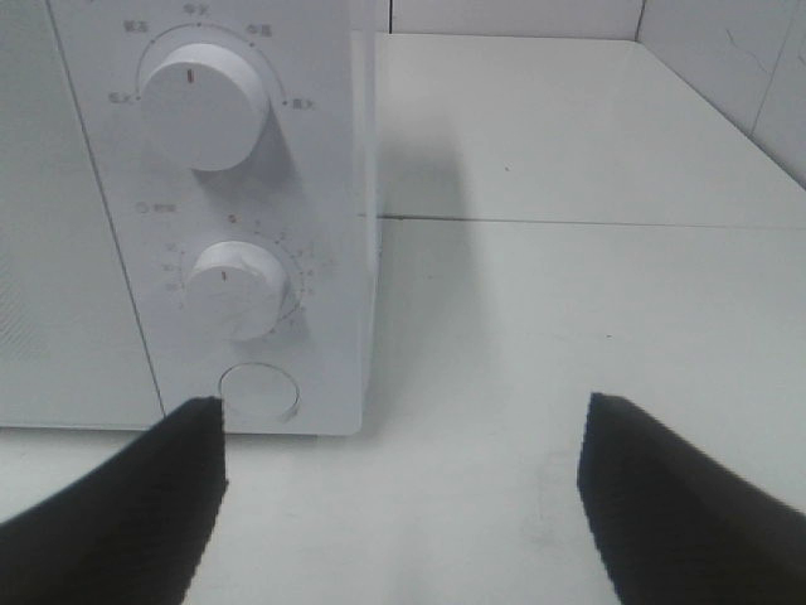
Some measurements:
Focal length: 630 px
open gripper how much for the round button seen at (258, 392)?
~3.6 centimetres

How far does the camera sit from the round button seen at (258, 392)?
~28.9 centimetres

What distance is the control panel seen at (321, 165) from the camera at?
~22.5 centimetres

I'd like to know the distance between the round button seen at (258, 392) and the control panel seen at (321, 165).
~11.9 centimetres

